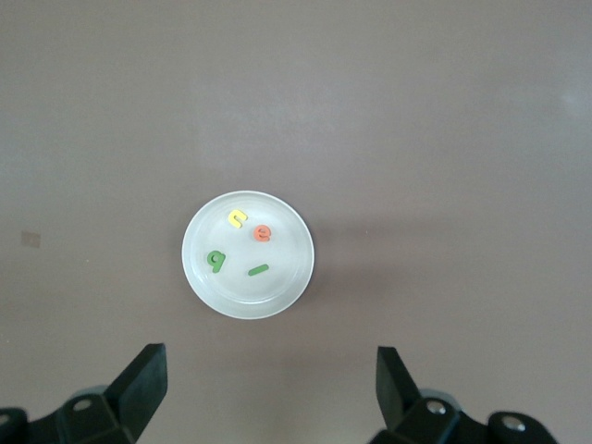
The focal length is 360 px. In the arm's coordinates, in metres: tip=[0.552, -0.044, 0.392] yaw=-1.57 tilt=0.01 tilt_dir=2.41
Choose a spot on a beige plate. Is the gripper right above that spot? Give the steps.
Beige plate: at (289, 254)
Going straight down, the gripper lands at: (291, 230)
Offset right in the picture ≈ -0.005 m
Offset up in the picture ≈ -0.038 m
Picture right, in the arm's axes = (cos(yaw), sin(yaw)) = (cos(-1.57), sin(-1.57)) = (0.001, -1.000)
Picture up, in the arm's axes = (-sin(yaw), cos(yaw)) = (1.000, 0.001)
Move = offset right · picture right + offset up · picture up = -0.005 · (0.001, -1.000) + (-0.038) · (1.000, 0.001) = (-0.038, 0.005) m
New position = tip + move = (0.552, -0.044) + (-0.038, 0.005) = (0.514, -0.039) m
Distance to move = √((-0.038)² + 0.005²) = 0.038 m
Lined up (within 0.02 m)? 0.038 ≥ 0.02, so no
